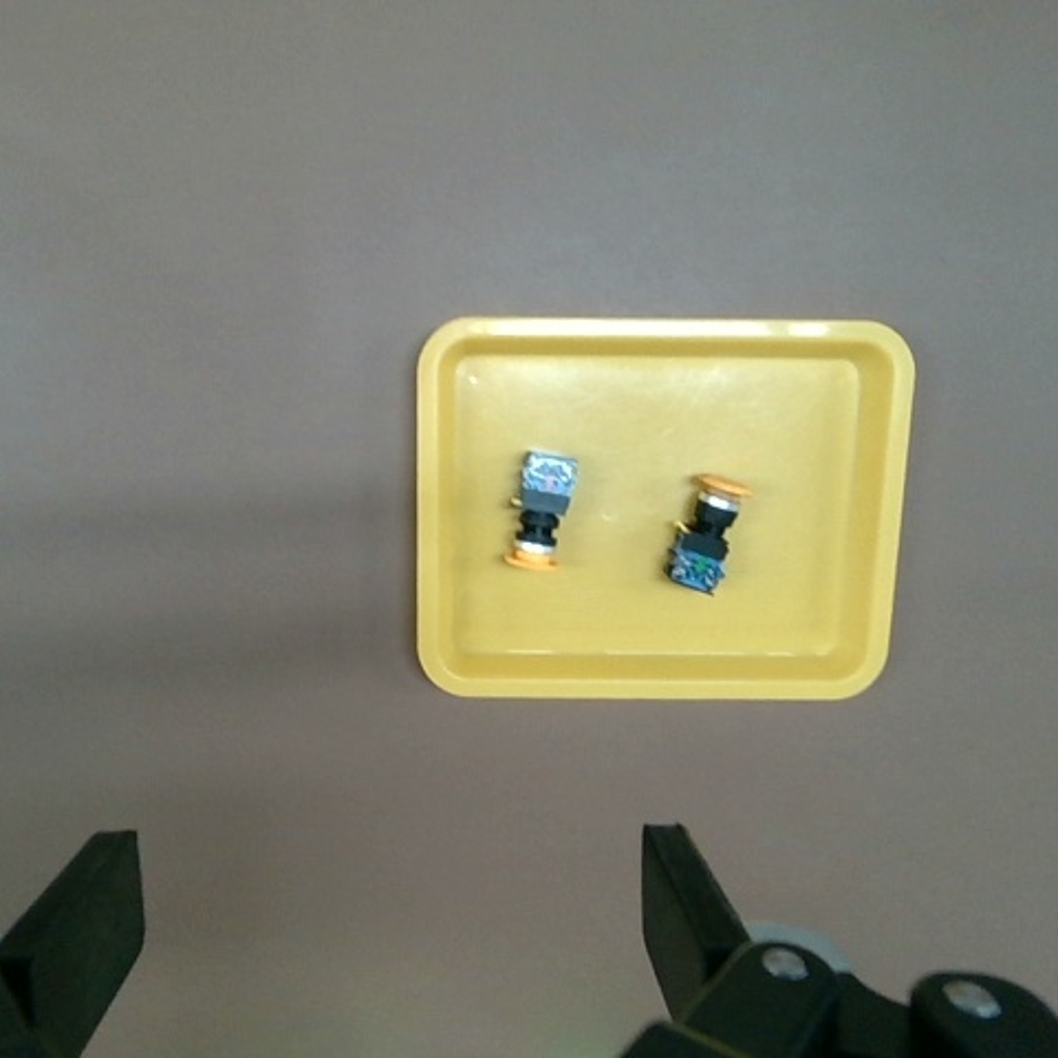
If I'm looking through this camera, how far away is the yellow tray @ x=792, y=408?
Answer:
59.9cm
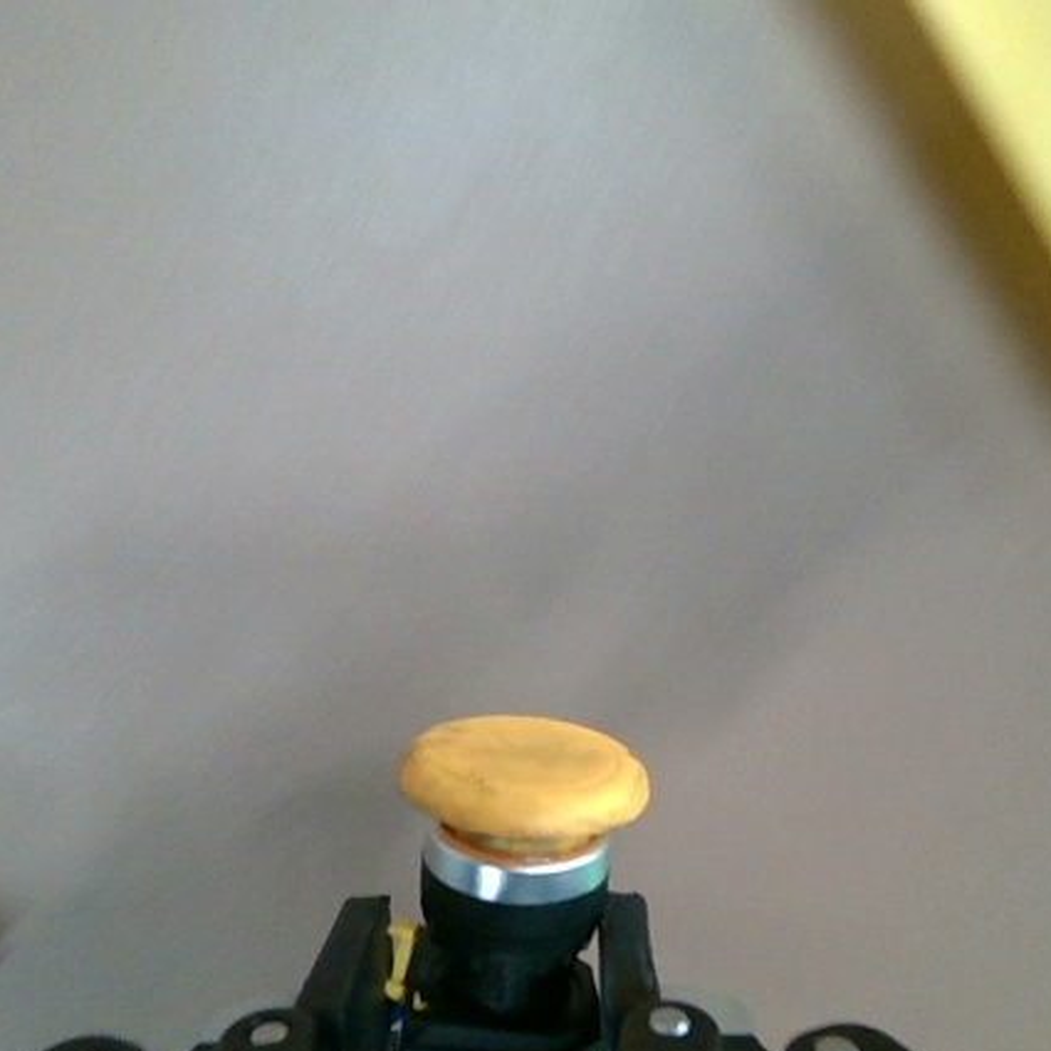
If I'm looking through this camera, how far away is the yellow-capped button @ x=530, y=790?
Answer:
13.7cm
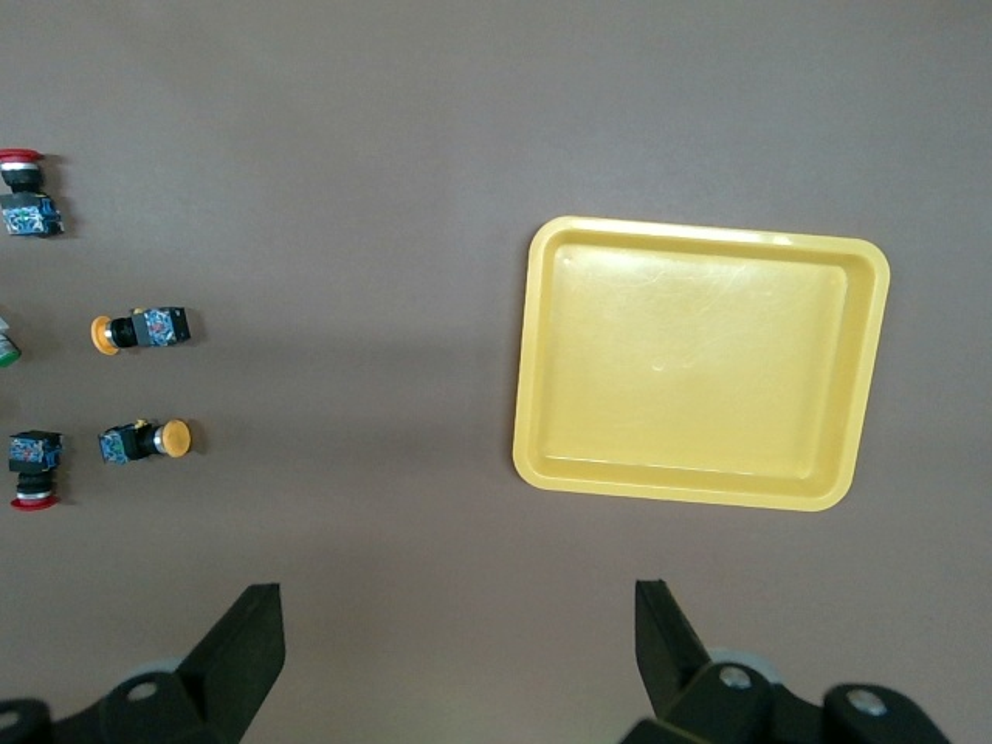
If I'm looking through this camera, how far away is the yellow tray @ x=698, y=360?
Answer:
59.3cm
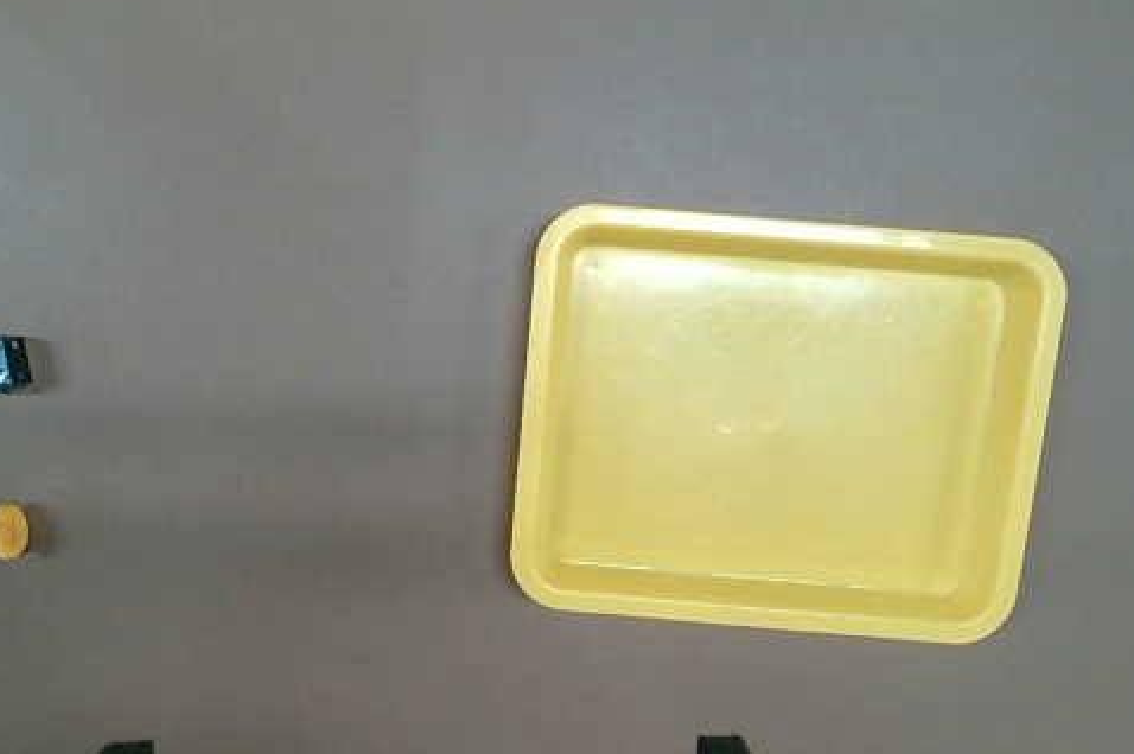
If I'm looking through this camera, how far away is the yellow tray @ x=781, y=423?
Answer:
61.3cm
